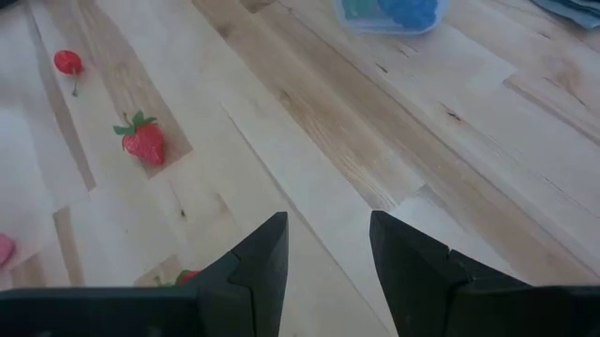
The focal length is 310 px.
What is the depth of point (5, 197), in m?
0.282
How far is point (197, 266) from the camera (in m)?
0.225
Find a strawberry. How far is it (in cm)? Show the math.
Pixel: (142, 134)
Opposite edges: (132, 120), (157, 164)
Size in pixels = √((157 − 132)² + (164 − 120)²) = 51 px
Actual size ≈ 4.1 cm
Depth = focal length × actual size / size in pixels = 310 × 4.1 / 51 = 24.9 cm
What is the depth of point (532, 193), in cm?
21.0
